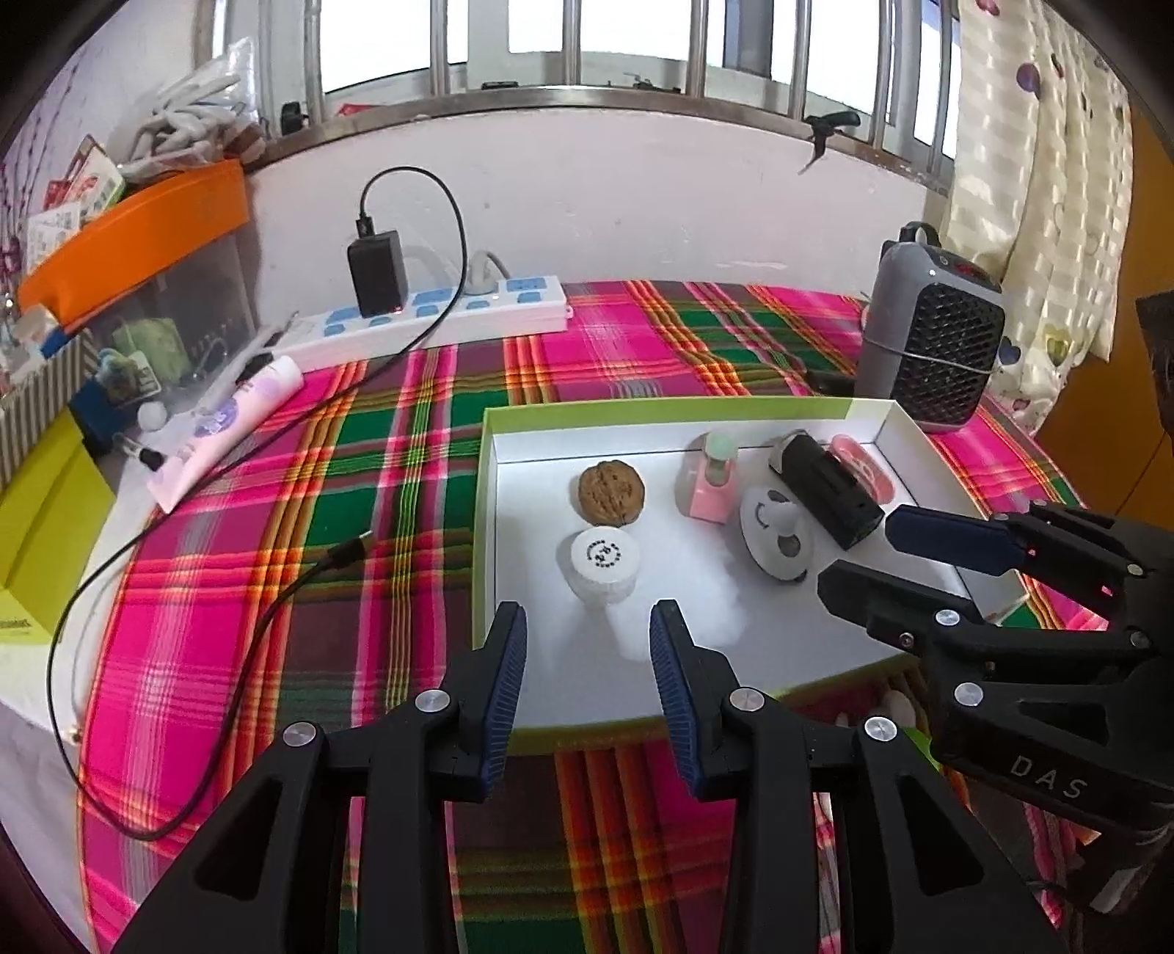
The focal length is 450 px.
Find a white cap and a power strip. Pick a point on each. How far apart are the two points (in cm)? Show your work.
White cap: at (605, 558), depth ~ 16.8 cm
Power strip: at (523, 306), depth ~ 32.4 cm
Gap across the image ~ 18.0 cm
Depth gap = 32.4 - 16.8 = 15.6 cm
Distance = sqrt(gap across the image**2 + depth gap**2) = sqrt(18.0**2 + 15.6**2) = 23.8 cm
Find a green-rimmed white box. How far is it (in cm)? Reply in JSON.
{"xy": [588, 687], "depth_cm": 15.1}
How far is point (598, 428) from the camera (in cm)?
21.9
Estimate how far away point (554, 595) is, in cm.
17.7
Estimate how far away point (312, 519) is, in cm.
20.3
